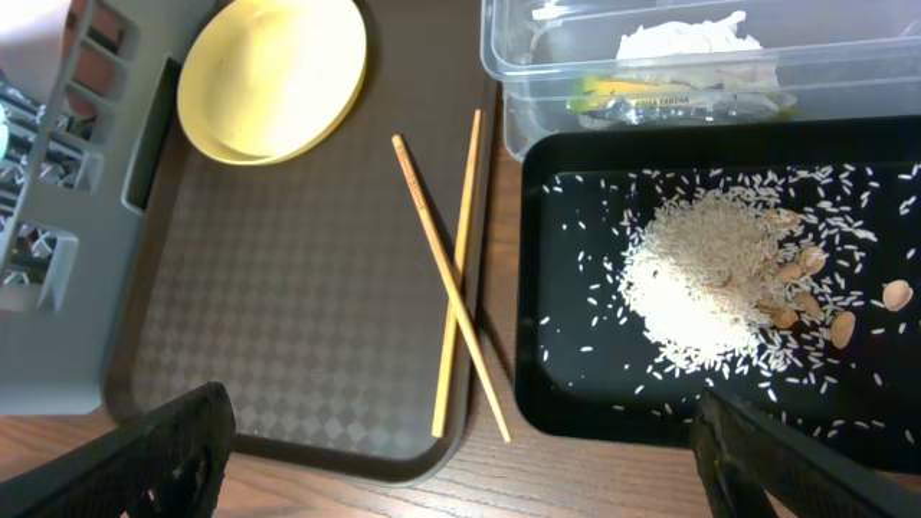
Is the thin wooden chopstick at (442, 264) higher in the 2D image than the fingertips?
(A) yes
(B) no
(A) yes
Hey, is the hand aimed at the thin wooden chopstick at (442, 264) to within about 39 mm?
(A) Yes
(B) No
(B) No
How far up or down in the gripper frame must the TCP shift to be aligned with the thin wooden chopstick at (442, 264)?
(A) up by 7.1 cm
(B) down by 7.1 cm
(B) down by 7.1 cm
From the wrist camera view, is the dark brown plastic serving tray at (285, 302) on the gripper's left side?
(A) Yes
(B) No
(A) Yes
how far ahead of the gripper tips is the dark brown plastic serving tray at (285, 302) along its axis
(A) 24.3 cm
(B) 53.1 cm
(A) 24.3 cm
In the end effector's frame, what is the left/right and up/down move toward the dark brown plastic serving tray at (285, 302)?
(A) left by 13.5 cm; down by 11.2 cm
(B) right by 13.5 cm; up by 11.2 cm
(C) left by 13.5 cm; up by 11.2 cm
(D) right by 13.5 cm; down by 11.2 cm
(A) left by 13.5 cm; down by 11.2 cm
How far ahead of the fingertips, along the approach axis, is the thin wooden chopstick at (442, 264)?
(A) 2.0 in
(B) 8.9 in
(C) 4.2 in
(B) 8.9 in
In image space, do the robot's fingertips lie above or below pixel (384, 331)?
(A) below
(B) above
(A) below
